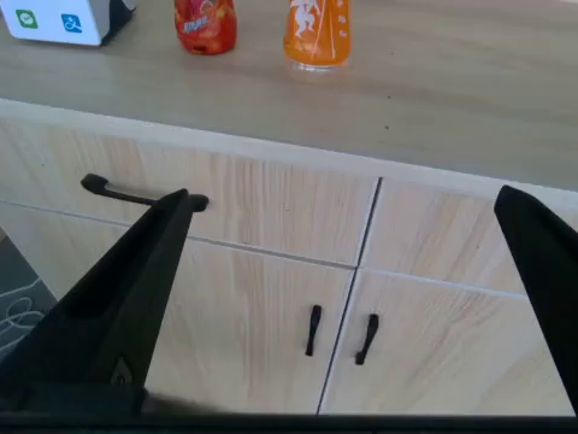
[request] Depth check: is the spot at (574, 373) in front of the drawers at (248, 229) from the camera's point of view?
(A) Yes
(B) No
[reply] A
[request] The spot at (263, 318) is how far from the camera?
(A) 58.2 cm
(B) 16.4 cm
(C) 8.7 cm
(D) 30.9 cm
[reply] A
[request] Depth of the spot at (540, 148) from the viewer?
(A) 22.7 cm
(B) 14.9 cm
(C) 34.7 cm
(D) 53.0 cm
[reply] C
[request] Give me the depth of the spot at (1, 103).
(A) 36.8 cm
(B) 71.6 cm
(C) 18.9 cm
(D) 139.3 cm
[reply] A
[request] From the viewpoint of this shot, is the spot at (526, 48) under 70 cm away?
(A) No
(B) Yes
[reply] B
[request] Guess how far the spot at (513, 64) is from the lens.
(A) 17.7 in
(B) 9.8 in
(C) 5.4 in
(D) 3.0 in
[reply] A
